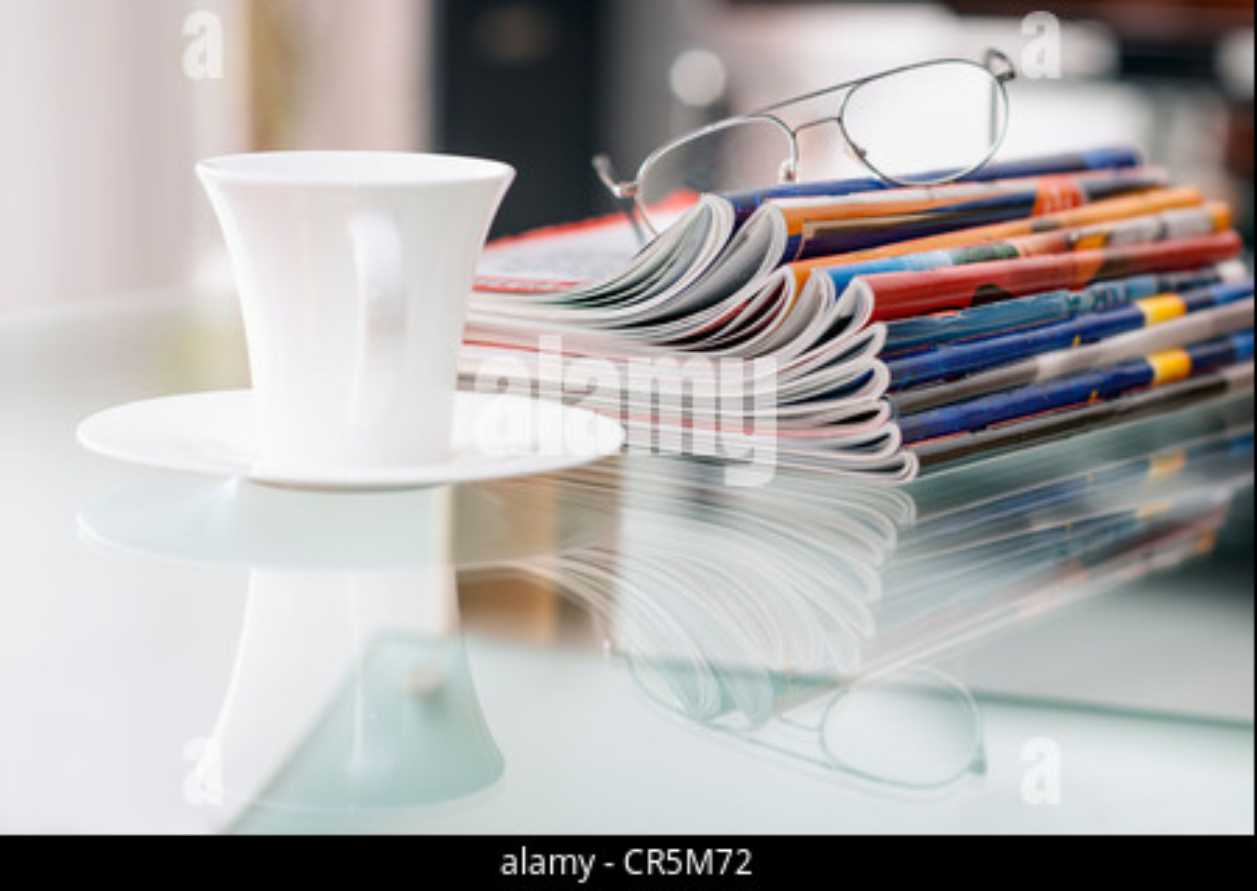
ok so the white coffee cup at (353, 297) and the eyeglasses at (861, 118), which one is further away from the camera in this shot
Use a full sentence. In terms of distance to the camera, between the white coffee cup at (353, 297) and the eyeglasses at (861, 118) the larger belongs to the eyeglasses.
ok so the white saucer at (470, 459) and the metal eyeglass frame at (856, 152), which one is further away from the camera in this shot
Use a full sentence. In terms of distance to the camera, between the white saucer at (470, 459) and the metal eyeglass frame at (856, 152) the larger belongs to the metal eyeglass frame.
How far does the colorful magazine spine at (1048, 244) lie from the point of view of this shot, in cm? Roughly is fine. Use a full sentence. The range from the camera to the colorful magazine spine at (1048, 244) is 85 centimeters.
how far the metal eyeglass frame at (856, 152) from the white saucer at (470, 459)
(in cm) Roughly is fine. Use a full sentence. A straight line from the metal eyeglass frame at (856, 152) to the white saucer at (470, 459) would be 22 centimeters long.
